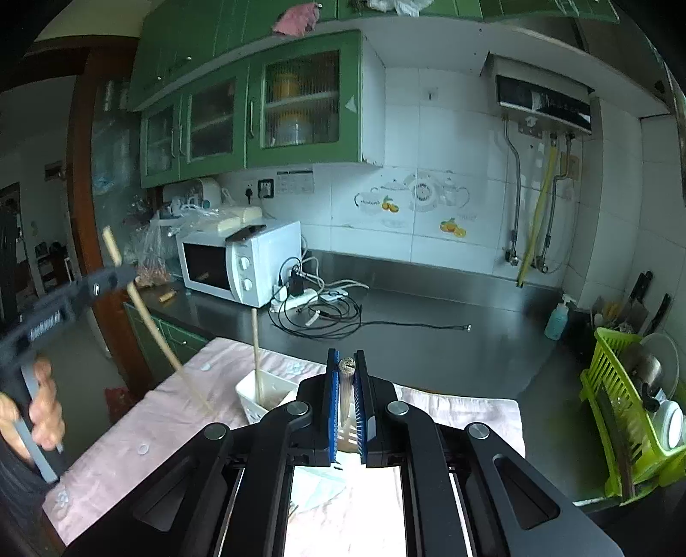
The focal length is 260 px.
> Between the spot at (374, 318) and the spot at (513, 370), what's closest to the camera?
spot at (513, 370)
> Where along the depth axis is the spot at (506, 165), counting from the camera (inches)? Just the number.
28.1
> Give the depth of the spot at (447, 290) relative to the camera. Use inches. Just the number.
37.9
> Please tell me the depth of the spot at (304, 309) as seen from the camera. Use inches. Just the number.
34.9
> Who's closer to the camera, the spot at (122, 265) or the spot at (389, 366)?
spot at (122, 265)
